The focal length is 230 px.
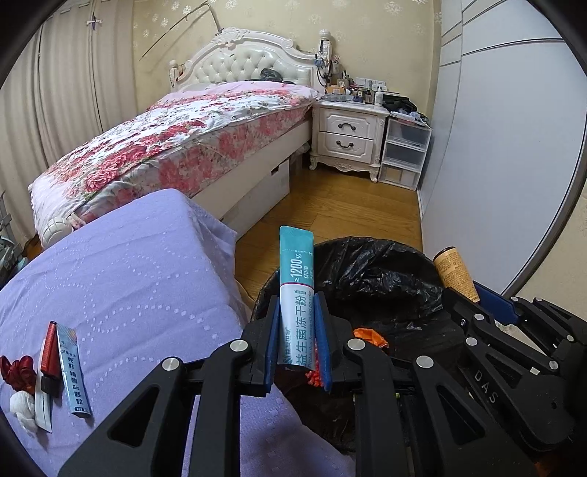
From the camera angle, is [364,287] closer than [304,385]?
No

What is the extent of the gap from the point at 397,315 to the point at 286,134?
1204 millimetres

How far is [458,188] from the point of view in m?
0.69

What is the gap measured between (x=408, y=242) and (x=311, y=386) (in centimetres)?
108.8

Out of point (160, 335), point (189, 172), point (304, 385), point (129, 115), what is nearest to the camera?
point (160, 335)

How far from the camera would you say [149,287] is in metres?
0.16

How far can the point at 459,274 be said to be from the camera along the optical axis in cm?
13.9

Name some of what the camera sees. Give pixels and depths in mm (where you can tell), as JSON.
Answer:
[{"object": "red tube", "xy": [49, 348]}, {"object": "purple-covered worktop", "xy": [121, 279], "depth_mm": 169}, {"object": "teal sachet", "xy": [296, 293], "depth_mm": 118}]

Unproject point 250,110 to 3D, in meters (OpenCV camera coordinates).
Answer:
(-0.208, -0.607, 0.859)

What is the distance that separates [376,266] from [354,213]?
3.471 feet

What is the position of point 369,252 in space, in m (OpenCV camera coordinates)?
(0.104, 0.008, 0.309)

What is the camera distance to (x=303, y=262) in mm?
135

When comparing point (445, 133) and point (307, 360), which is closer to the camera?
point (307, 360)

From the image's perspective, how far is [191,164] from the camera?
640 millimetres

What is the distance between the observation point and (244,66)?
5.133 feet

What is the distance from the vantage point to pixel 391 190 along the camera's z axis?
1.54 metres

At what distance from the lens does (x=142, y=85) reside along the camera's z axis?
6.139 feet

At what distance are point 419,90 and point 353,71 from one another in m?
0.57
